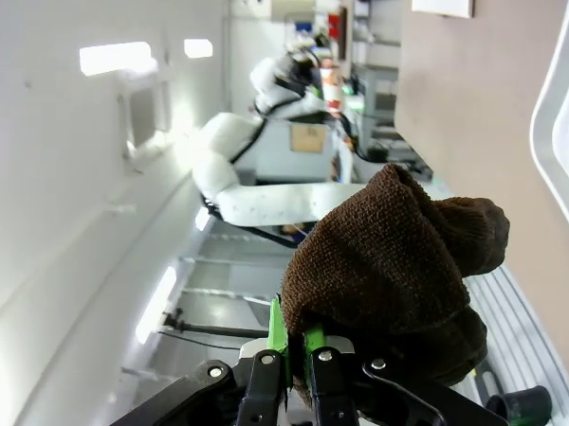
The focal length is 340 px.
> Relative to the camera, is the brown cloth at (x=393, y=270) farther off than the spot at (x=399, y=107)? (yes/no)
no
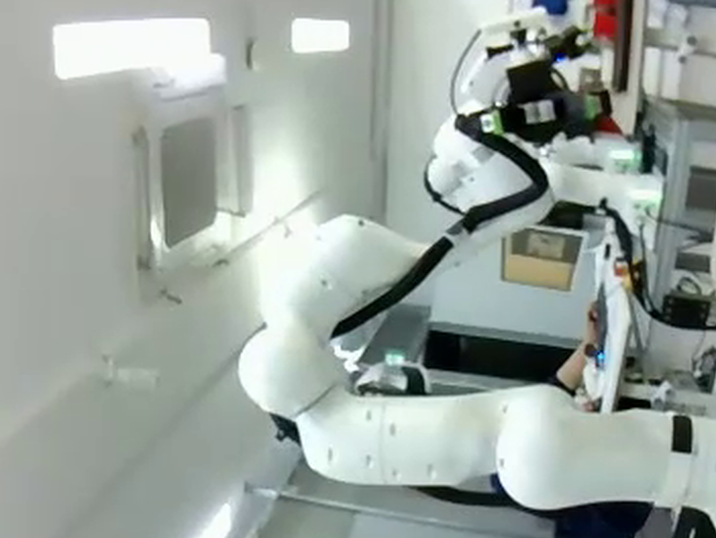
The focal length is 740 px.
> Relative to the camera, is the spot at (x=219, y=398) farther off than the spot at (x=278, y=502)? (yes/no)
no
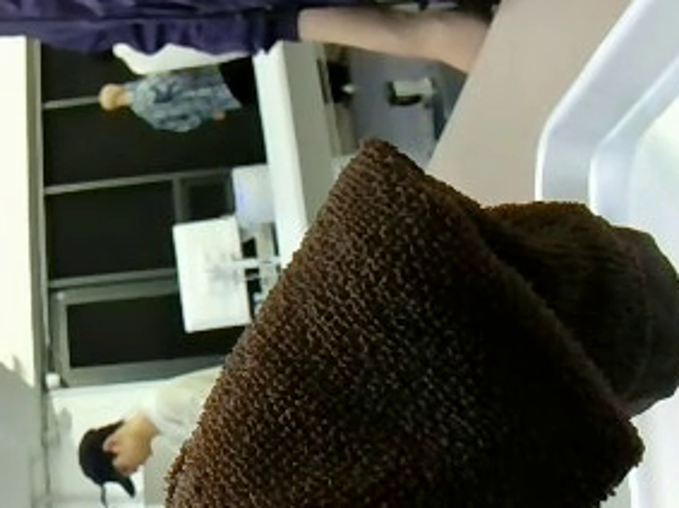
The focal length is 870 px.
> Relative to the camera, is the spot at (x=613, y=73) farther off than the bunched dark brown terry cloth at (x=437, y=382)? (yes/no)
yes
